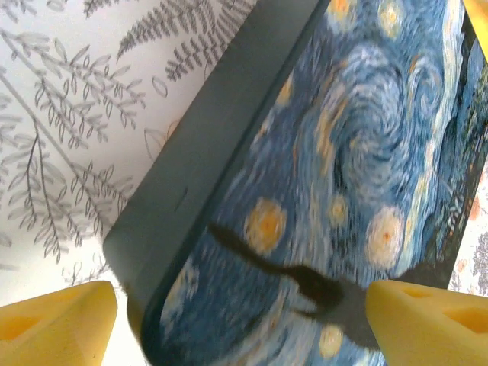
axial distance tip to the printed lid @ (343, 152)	1.7 centimeters
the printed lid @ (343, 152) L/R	right
